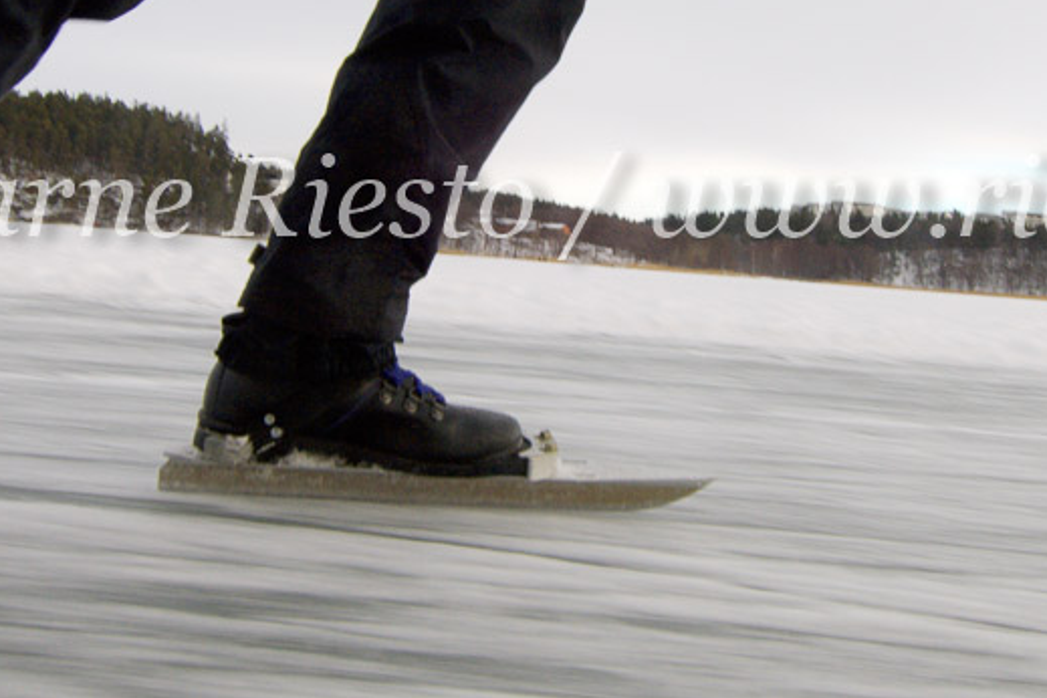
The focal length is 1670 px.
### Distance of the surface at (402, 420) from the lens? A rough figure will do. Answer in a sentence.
The camera's distance to the surface at (402, 420) comes out to 1.5 m.

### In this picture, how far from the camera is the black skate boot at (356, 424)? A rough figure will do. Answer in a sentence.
Relative to the camera, the black skate boot at (356, 424) sits at a depth of 1.5 m.

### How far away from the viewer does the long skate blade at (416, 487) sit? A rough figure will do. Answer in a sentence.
In camera coordinates, the long skate blade at (416, 487) has a depth of 1.5 m.

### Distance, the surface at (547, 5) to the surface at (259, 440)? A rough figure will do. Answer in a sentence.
Between the surface at (547, 5) and the surface at (259, 440), the distance is 0.5 m.

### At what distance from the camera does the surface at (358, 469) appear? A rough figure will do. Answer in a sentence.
The range from the camera to the surface at (358, 469) is 1.5 m.

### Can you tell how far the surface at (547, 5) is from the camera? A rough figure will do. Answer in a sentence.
The surface at (547, 5) is at a depth of 1.5 m.

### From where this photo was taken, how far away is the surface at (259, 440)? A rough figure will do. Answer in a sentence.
Measured from the camera, the surface at (259, 440) is 1.5 m away.

